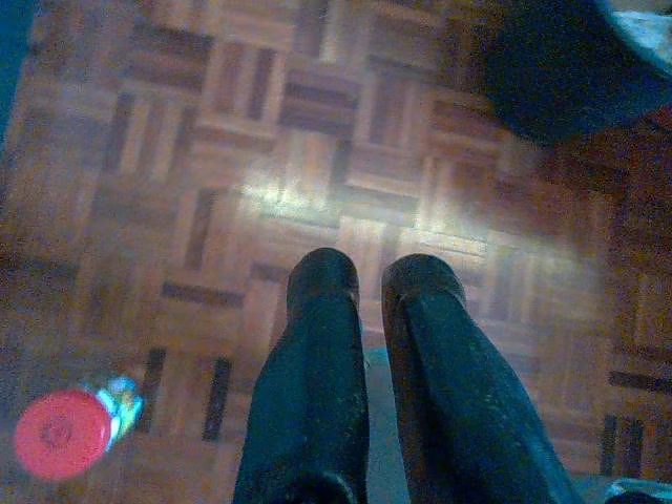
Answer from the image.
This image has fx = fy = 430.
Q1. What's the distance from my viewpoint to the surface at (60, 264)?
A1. 0.607 m

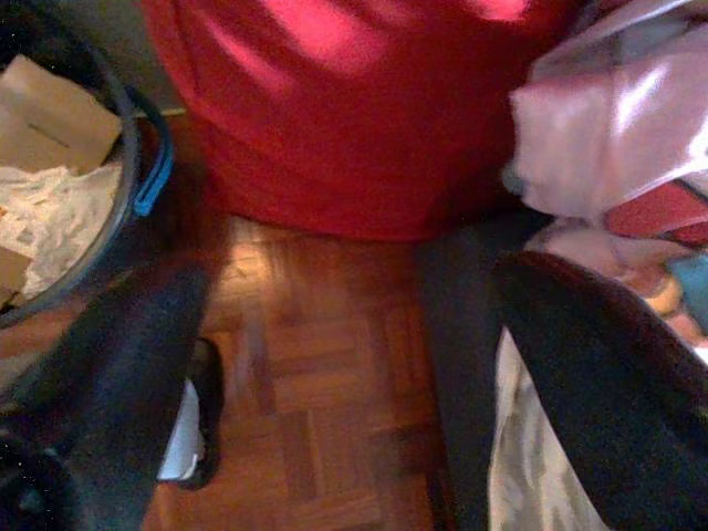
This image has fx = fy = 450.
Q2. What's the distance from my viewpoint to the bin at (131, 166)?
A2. 0.350 m

